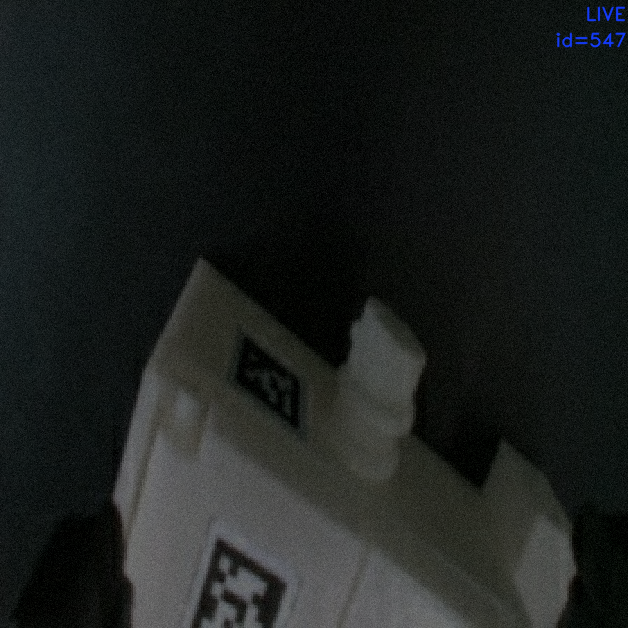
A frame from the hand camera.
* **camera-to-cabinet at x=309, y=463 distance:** 0.117 meters
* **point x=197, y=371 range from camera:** 0.113 meters
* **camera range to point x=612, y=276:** 0.165 meters
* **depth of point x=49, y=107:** 0.146 meters
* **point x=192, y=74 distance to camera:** 0.146 meters
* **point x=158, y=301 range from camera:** 0.159 meters
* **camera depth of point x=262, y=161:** 0.152 meters
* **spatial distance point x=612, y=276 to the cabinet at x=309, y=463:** 0.125 meters
